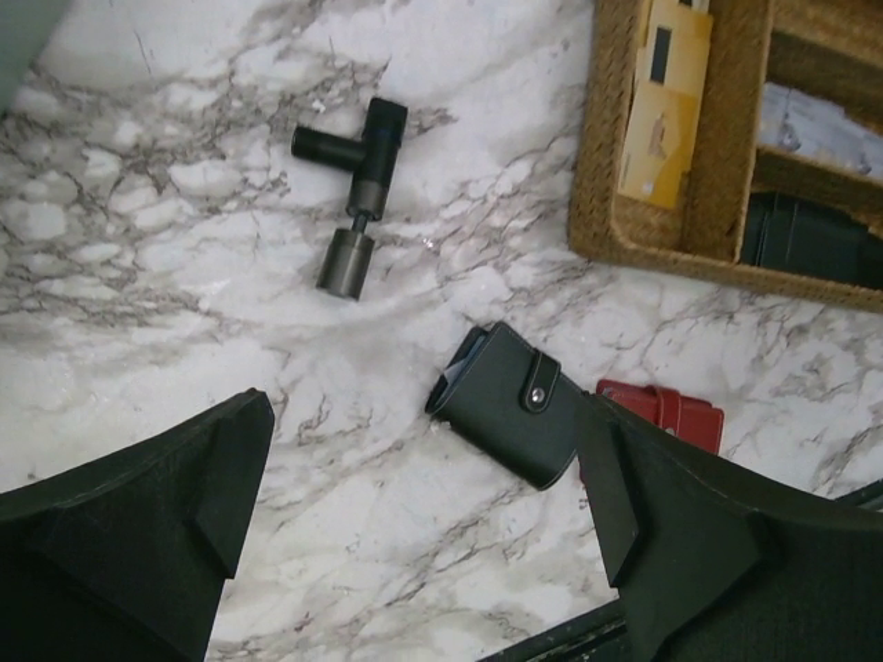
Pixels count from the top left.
From where the picture was taken, the black card holder near (504, 396) is about 36.4 centimetres away.
Along the tool axis, the red wallet sits beyond the tool tip by 13.1 centimetres.
Measured sideways from the fingers, the position of the red wallet is 19.1 centimetres to the right.
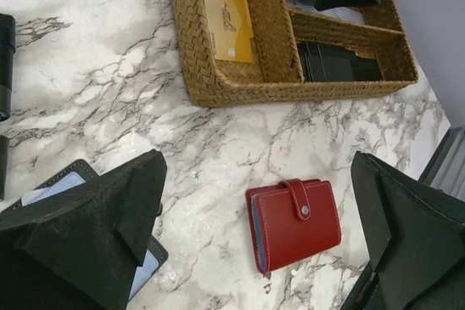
From where the picture was taken, the black tube near (2, 140) is about 20.7 centimetres away.
Measured sideways from the fingers, the position of the black tube near (2, 140) is 16.3 centimetres to the left.
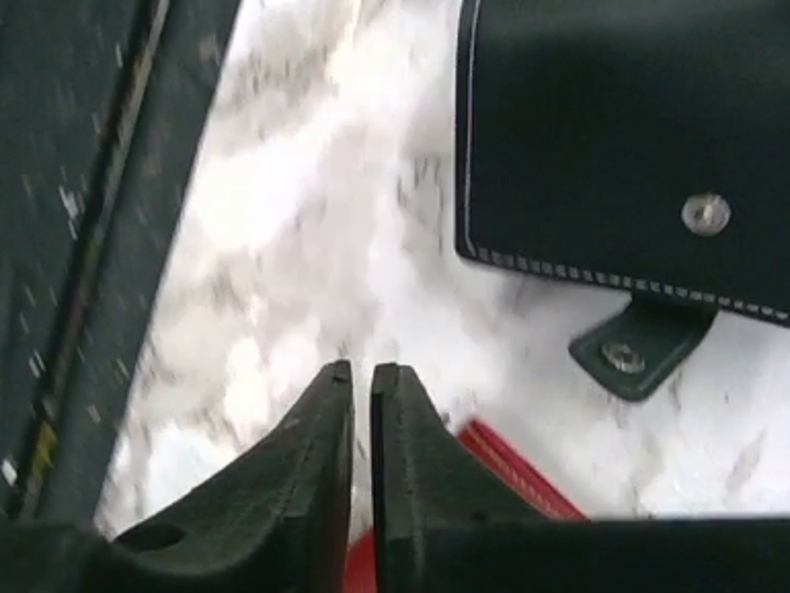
From where the picture was taken, the black card holder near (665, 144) is about 15.5 centimetres away.
Measured sideways from the fingers, the position of the black card holder is 5.7 centimetres to the right.
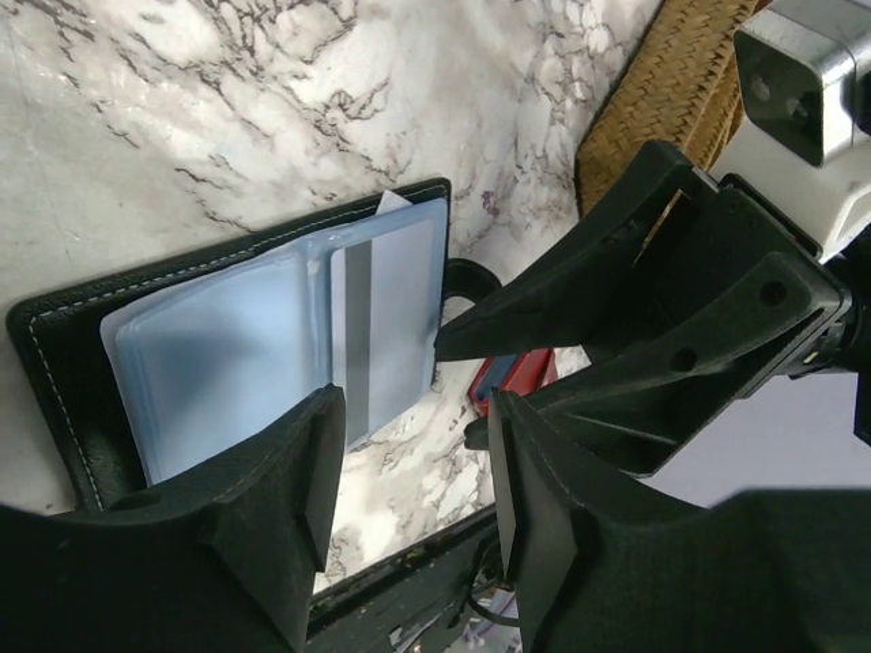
From where the picture was taken, the black card holder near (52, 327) is about 11.2 centimetres away.
Measured sideways from the fingers, the position of the black card holder is 7.5 centimetres to the left.
